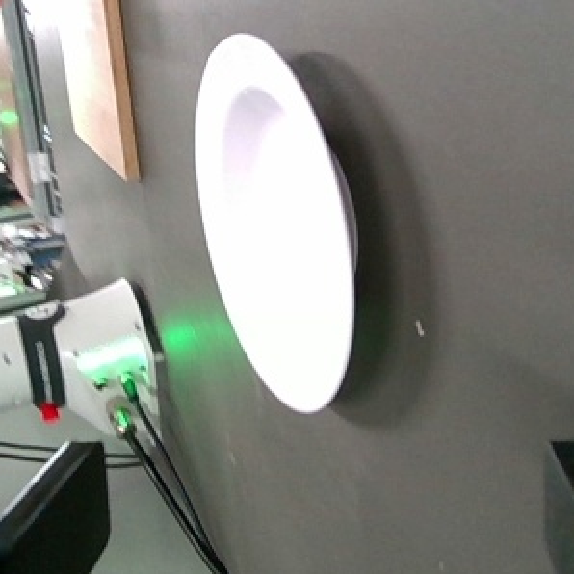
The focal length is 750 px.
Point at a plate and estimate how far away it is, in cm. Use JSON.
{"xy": [274, 201], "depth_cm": 46.6}
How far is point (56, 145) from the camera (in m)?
1.35
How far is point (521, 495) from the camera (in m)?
0.31
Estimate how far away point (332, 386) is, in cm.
38.1
